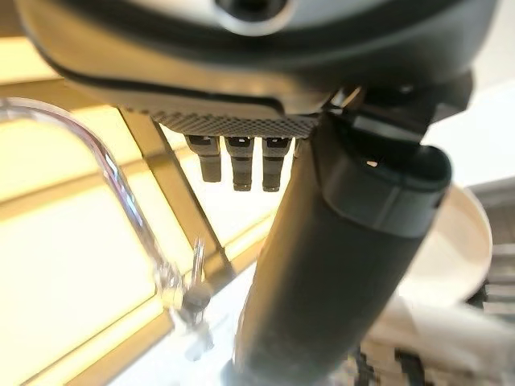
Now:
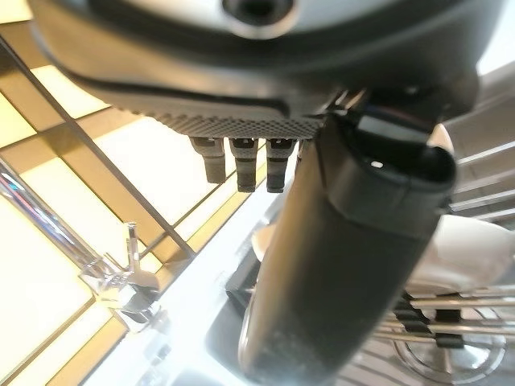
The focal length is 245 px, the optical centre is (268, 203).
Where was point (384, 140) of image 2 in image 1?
on the gripper
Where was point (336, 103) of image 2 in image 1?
on the gripper
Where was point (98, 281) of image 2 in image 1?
[162, 278]
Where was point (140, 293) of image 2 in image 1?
[194, 300]
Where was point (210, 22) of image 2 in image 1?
on the gripper
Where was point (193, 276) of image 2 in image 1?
[232, 294]
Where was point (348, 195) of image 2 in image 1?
on the gripper
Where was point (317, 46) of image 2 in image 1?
on the gripper
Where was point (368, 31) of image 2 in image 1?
on the gripper
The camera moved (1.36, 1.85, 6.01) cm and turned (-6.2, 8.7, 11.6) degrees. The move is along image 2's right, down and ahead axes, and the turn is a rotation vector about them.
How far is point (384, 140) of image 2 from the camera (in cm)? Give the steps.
Same point in image 1: it moves with the camera, so can't triangulate
Depth by eye ≈ 5.2 cm
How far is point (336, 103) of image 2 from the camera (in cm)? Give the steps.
Same point in image 1: it moves with the camera, so can't triangulate
Depth by eye ≈ 5.6 cm
